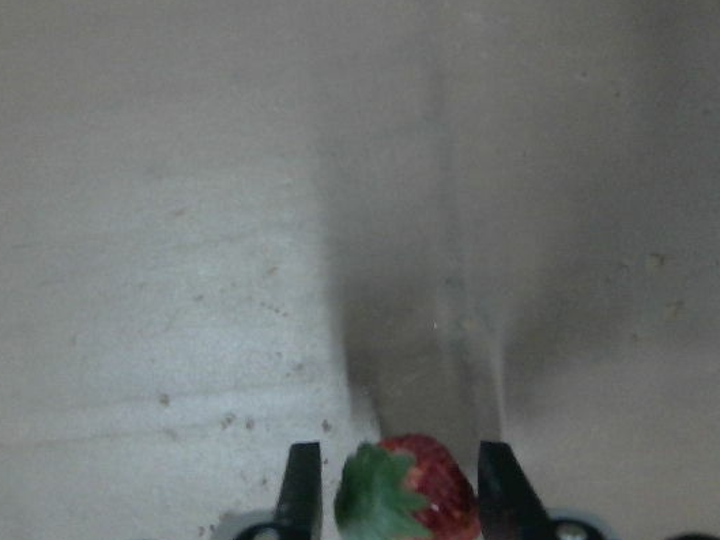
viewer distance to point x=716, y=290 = 166 mm
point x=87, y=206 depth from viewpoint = 173 mm
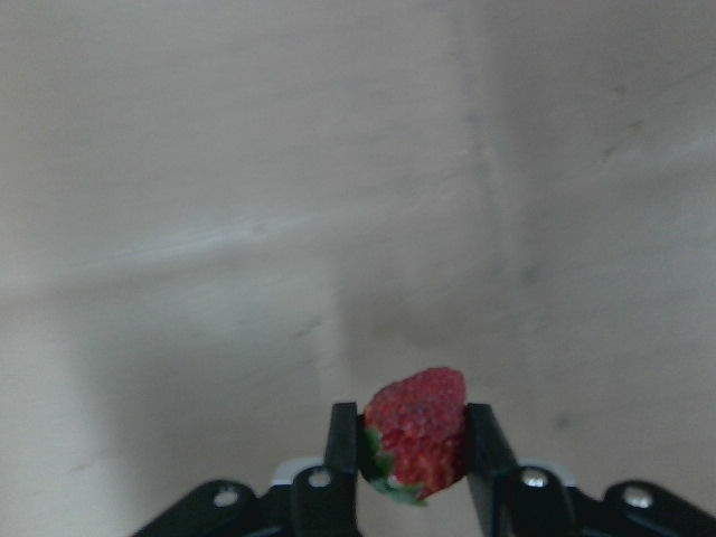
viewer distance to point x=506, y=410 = 207 mm
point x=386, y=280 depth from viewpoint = 205 mm
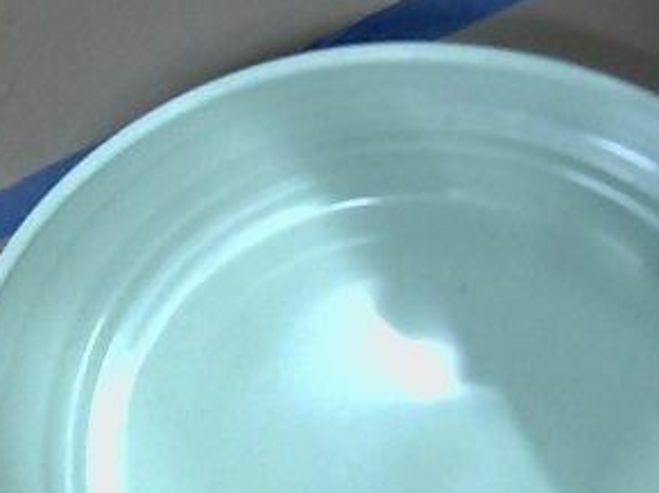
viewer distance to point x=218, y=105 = 194 mm
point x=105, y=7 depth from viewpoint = 218 mm
